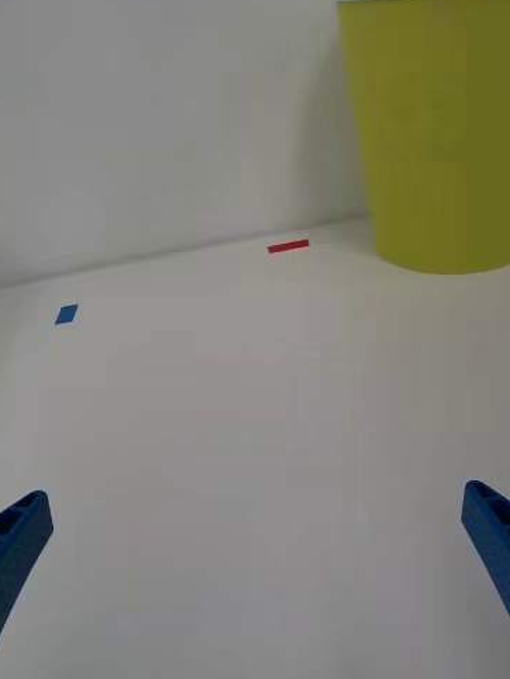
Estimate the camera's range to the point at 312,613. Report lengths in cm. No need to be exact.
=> 26 centimetres.
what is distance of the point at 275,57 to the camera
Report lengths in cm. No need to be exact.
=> 55 centimetres.
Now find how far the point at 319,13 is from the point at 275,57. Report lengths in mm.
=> 56 millimetres.
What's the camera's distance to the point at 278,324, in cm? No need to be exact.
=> 49 centimetres.
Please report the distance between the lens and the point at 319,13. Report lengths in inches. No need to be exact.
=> 21 inches.
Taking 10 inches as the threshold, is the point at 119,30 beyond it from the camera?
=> Yep.
